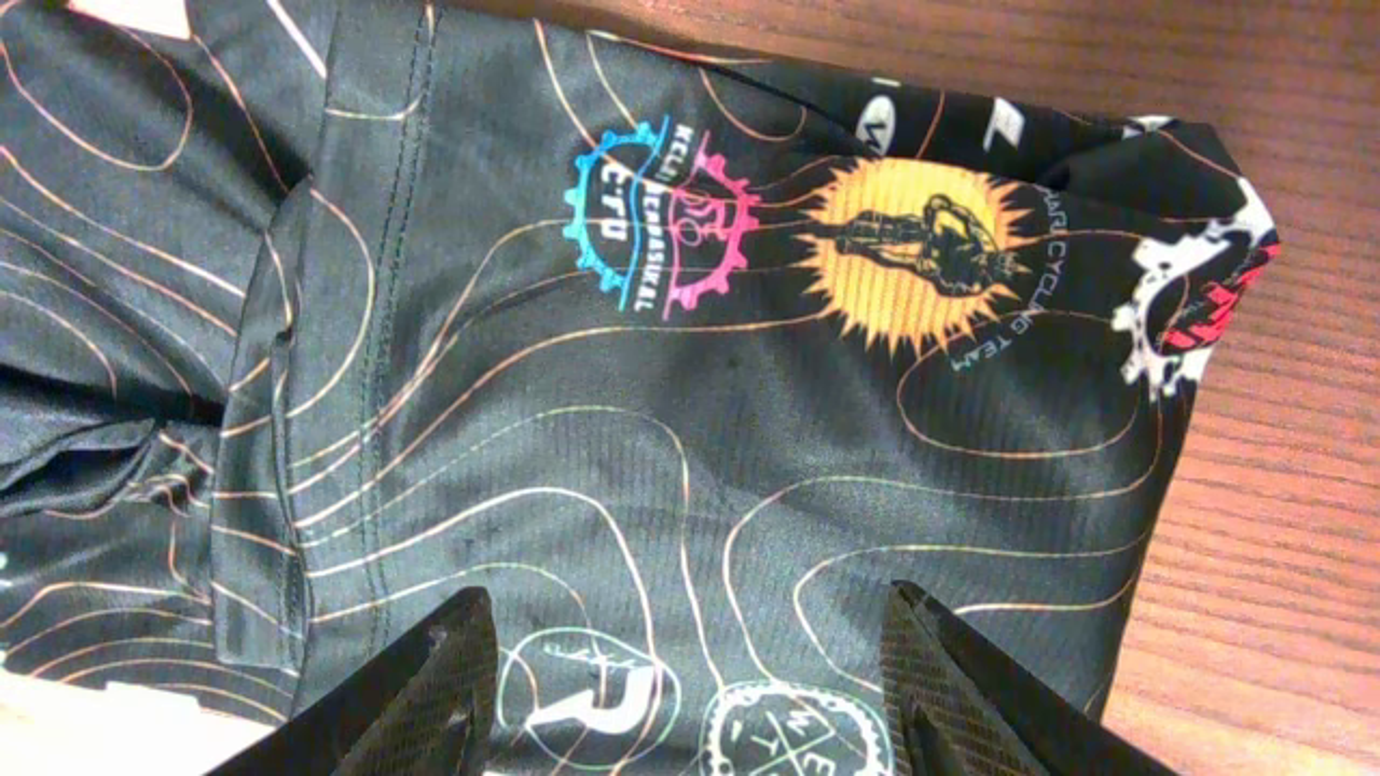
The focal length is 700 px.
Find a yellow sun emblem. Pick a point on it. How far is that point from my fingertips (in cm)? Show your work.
Where the fingertips would meet: at (682, 642), depth ≈ 9.5 cm
Yellow sun emblem: at (913, 240), depth ≈ 12.2 cm
Ahead = object depth − fingertip depth = 12.2 − 9.5 = 2.7 cm
Right of the fingertips ≈ 4.0 cm
Down from the fingertips ≈ -6.0 cm
Distance = √(ahead² + right² + down²) = √(2.7² + 4.0² + (-6.0)²) = 7.7 cm
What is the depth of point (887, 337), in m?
0.125
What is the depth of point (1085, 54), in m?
0.141
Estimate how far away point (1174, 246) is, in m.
0.113
